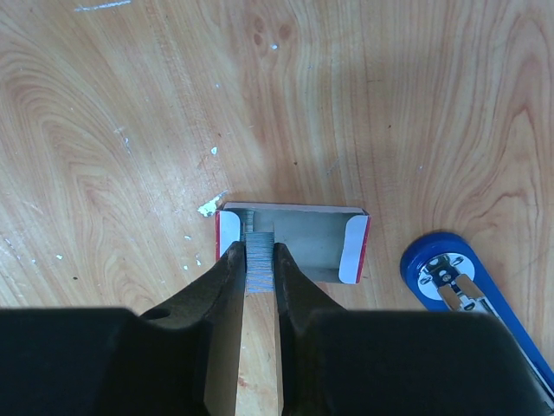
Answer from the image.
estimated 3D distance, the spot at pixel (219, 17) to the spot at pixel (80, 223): 4.7 inches
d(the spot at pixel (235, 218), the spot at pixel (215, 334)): 3.6 inches
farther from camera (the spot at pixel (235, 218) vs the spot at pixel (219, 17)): the spot at pixel (235, 218)
